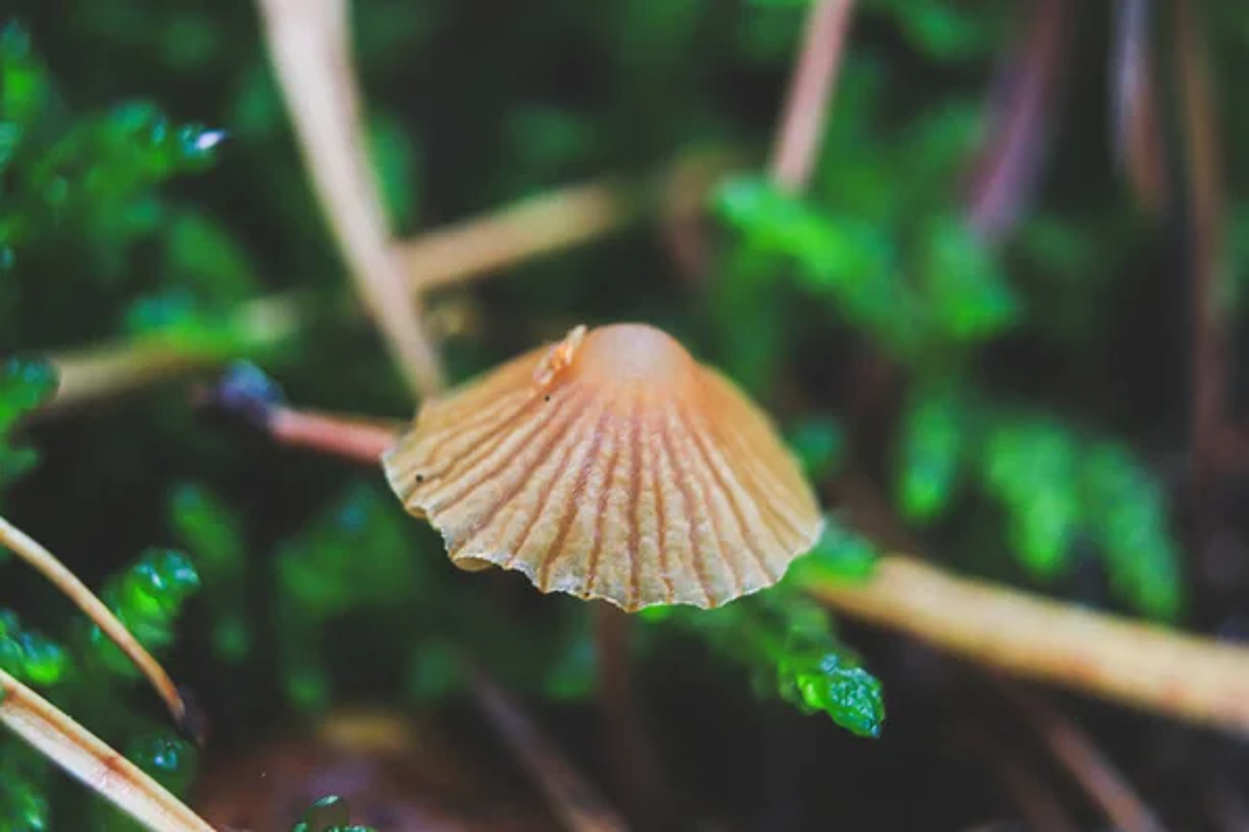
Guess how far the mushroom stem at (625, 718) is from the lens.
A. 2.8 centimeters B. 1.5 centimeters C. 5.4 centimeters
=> C
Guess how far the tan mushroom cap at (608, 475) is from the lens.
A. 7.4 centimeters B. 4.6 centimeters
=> B
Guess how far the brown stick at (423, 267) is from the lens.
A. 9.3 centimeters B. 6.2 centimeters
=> B
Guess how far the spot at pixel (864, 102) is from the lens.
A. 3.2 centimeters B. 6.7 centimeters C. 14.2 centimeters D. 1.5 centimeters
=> B
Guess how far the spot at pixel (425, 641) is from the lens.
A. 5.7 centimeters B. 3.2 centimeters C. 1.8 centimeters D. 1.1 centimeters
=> A
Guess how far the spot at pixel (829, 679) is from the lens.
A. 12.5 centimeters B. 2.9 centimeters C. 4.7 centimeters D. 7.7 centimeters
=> C
